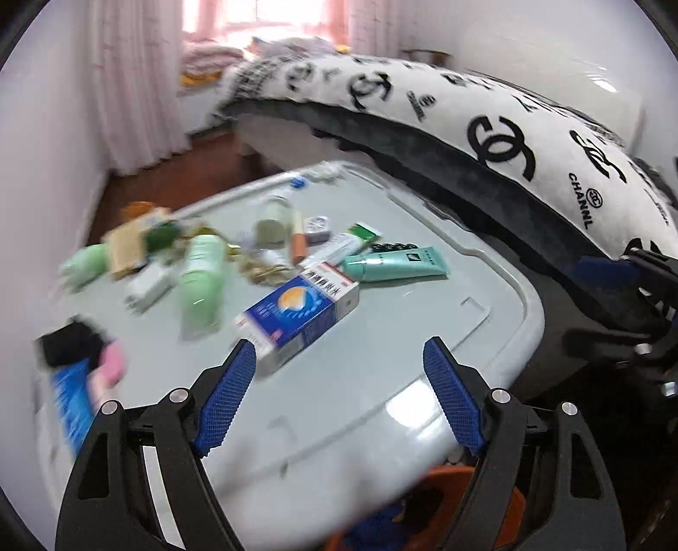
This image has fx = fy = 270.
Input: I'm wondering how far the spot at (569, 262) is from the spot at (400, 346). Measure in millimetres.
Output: about 244 millimetres
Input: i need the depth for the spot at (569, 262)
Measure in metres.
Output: about 0.238 metres
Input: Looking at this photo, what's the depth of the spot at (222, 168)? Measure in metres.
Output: about 1.332 metres
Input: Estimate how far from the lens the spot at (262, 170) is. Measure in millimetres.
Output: about 1301 millimetres
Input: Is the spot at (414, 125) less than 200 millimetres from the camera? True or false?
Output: false
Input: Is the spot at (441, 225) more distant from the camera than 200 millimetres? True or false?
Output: true
